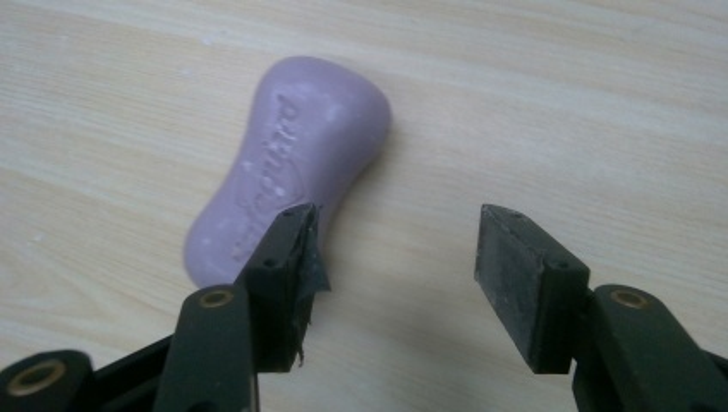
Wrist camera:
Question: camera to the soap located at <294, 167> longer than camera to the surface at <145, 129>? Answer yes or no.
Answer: No

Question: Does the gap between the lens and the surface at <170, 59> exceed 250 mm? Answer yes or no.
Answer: No

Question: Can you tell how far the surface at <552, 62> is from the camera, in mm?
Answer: Approx. 141 mm

